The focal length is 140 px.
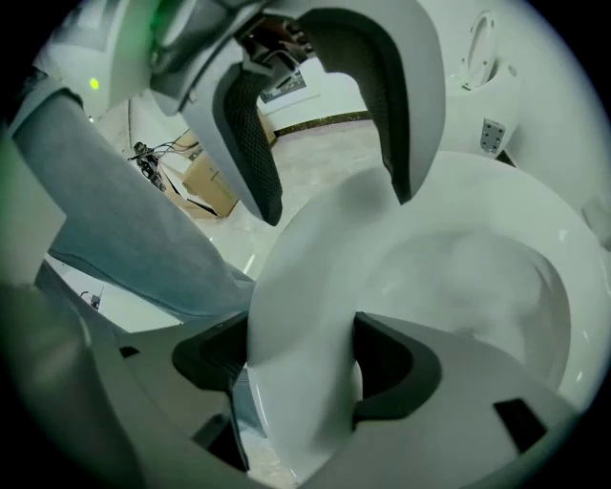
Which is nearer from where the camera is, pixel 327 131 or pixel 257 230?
pixel 257 230

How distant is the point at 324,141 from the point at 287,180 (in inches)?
22.15

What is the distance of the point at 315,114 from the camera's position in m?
1.29

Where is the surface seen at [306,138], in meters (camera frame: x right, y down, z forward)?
(0.024, -1.114, 1.346)

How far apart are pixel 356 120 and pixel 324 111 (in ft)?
1.20

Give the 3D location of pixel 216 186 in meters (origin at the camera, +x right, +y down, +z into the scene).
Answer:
(-0.692, -0.429, 0.979)

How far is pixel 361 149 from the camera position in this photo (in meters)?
0.93

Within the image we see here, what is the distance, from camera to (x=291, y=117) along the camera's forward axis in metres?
1.39

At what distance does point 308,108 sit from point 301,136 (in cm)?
32.9

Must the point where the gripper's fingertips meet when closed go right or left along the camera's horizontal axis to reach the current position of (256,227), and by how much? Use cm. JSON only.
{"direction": "left", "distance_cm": 30.4}

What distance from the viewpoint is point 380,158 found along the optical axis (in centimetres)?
81.3

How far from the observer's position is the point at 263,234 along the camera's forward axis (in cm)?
84.2

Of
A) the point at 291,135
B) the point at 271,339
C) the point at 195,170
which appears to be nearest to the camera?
the point at 271,339

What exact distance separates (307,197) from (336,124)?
113.9 cm

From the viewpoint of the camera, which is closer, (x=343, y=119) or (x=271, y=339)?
(x=271, y=339)

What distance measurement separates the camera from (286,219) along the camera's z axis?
84.6 cm

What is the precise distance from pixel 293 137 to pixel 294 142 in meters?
0.20

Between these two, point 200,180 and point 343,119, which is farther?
point 343,119

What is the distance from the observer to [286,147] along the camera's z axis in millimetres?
1390

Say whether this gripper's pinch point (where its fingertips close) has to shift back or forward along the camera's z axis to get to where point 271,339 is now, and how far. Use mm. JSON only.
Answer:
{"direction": "back", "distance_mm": 43}

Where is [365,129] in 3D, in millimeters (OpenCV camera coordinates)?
(557, -1034, 1065)

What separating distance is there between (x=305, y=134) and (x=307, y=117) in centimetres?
20.5

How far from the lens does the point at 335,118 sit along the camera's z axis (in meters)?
1.27

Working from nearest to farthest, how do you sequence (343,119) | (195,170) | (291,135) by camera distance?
1. (195,170)
2. (343,119)
3. (291,135)

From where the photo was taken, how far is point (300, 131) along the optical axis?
59.83 inches

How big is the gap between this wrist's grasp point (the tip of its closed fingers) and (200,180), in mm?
1183

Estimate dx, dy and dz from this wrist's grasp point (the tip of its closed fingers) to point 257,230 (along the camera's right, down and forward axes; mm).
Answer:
(-292, -122, 771)
